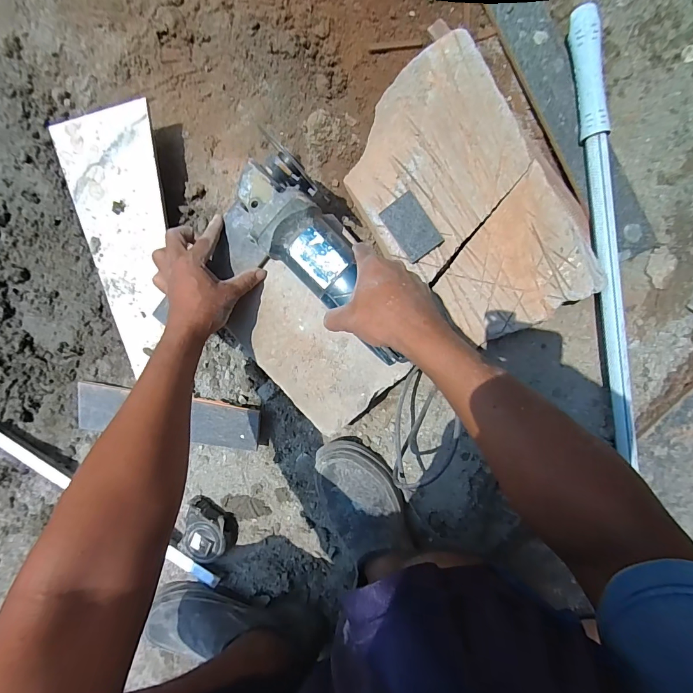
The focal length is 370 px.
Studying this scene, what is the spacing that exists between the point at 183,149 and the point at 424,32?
37.1 cm

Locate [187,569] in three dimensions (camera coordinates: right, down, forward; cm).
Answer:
(-24.4, 34.3, 56.9)

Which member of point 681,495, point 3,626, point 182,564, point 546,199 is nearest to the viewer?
point 3,626

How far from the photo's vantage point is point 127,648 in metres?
0.249

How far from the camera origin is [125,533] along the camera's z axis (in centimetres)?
26.8

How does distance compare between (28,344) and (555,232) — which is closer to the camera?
(555,232)

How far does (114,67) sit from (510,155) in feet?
1.840

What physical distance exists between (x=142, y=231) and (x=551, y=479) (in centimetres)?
55.6

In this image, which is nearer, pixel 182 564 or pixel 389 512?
pixel 389 512

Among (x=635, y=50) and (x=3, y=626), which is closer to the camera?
(x=3, y=626)

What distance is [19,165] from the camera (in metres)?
0.551

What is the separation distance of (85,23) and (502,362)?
2.480ft

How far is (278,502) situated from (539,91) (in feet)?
2.224

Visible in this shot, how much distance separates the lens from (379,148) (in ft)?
1.518

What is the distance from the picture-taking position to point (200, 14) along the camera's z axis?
1.707ft

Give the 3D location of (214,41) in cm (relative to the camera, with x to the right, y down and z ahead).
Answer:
(-18.7, -43.1, 52.4)

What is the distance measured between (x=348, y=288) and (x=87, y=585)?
30.8cm

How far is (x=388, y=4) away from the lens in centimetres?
50.1

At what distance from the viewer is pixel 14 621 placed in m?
0.219

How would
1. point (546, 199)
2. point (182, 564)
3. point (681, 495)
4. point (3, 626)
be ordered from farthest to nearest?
point (182, 564), point (681, 495), point (546, 199), point (3, 626)

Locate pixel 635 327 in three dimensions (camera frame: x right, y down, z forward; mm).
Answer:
(389, -26, 498)

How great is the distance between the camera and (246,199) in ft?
1.245

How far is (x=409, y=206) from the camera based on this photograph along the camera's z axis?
1.423 ft
